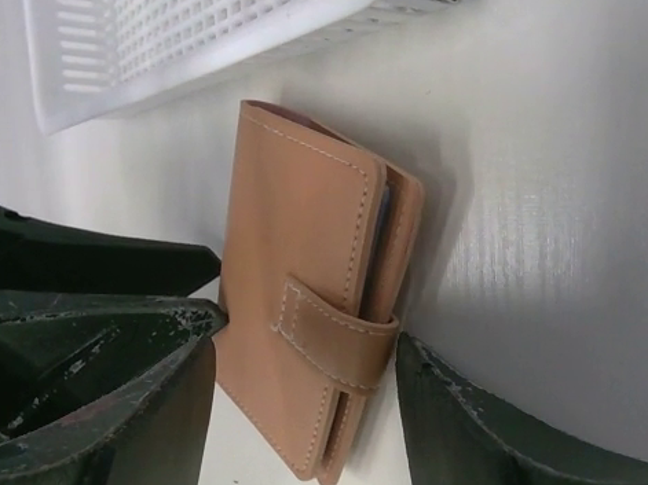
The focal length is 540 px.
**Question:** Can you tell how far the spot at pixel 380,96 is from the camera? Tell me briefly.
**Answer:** Depth: 15.2 centimeters.

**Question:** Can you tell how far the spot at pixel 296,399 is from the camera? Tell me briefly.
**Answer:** Depth: 16.0 centimeters.

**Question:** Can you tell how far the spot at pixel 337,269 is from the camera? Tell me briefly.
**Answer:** Depth: 14.1 centimeters.

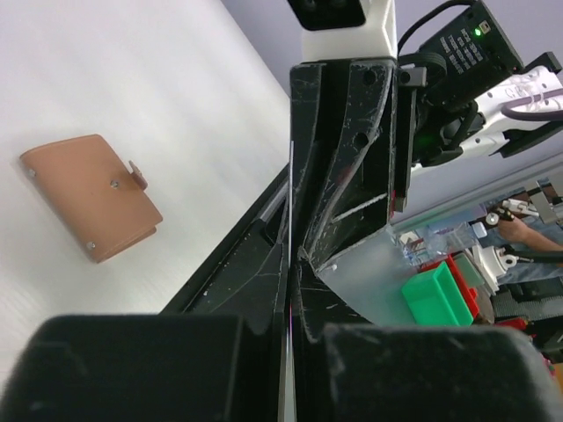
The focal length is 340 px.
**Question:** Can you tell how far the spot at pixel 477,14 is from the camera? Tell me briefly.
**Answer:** Depth: 21.7 centimeters.

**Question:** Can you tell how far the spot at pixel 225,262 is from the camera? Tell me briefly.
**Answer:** Depth: 39.8 centimeters.

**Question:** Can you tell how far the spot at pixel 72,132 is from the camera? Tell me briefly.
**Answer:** Depth: 32.1 centimeters.

